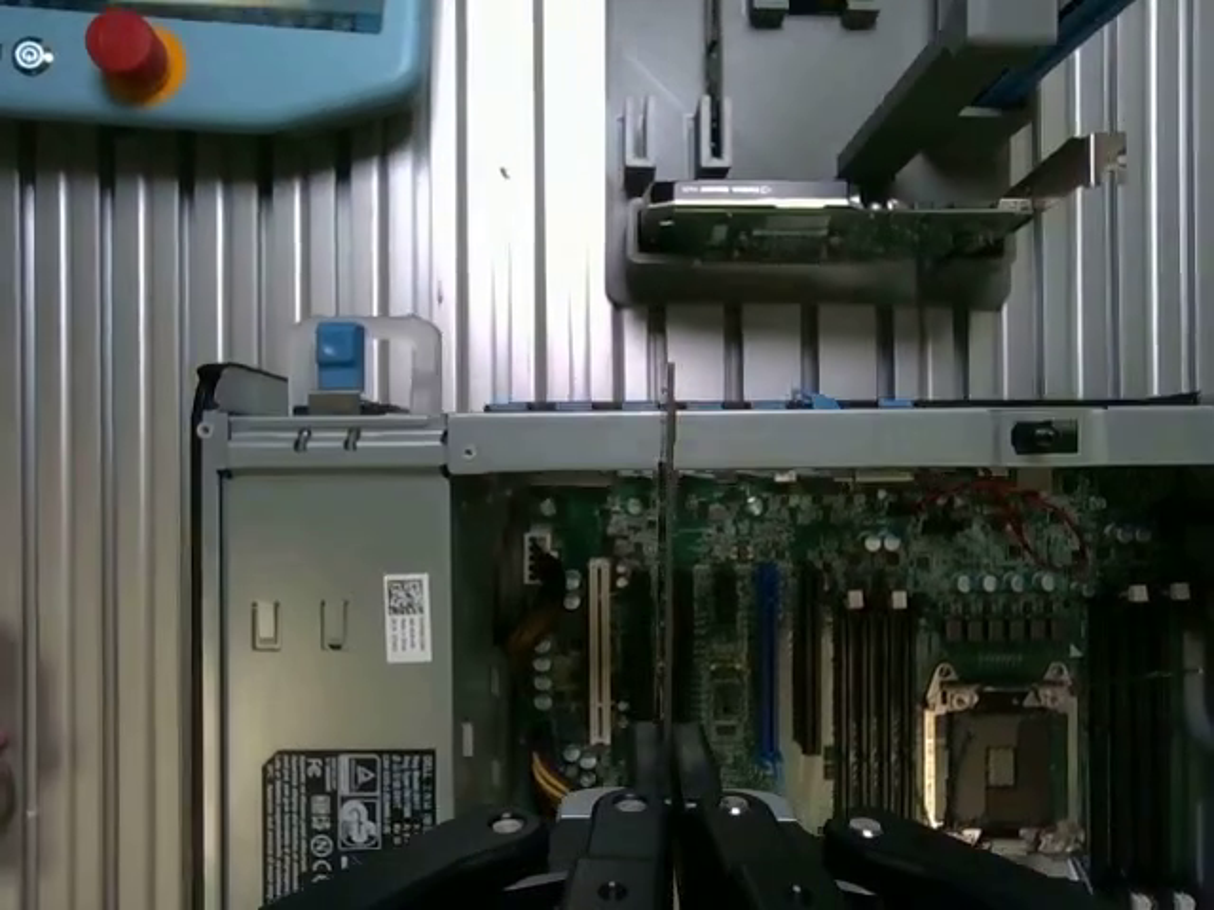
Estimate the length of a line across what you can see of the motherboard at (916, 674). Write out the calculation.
True span ≈ 32.5 cm
Opposite edges: (518, 674), (1177, 674)
Span in the image = 1177 − 518 = 659 px
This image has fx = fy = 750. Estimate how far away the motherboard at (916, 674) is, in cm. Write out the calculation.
Depth = focal length × true span ÷ span in the image = 750 × 32.5 ÷ 659 = 37.0 cm
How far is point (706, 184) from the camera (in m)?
0.307
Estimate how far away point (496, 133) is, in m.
0.383
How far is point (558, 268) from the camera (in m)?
0.383
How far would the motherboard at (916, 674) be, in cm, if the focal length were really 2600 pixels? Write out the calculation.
Depth = focal length × true span ÷ span in the image = 2600 × 32.5 ÷ 659 = 128.2 cm
